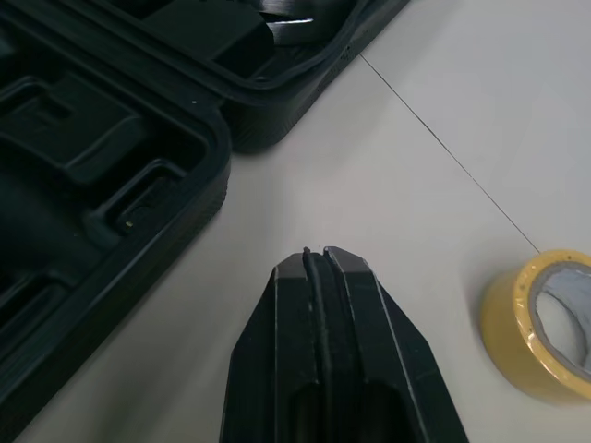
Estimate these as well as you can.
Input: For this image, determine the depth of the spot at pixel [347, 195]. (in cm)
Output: 12.6
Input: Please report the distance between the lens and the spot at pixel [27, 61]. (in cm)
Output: 11.5
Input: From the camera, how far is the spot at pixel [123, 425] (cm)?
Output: 8.6
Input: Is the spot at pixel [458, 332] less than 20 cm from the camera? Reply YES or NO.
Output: YES
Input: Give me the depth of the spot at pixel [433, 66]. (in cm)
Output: 16.6
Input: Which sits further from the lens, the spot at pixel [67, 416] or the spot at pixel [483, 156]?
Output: spot at pixel [483, 156]
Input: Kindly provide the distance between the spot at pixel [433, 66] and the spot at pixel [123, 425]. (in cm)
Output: 17.8
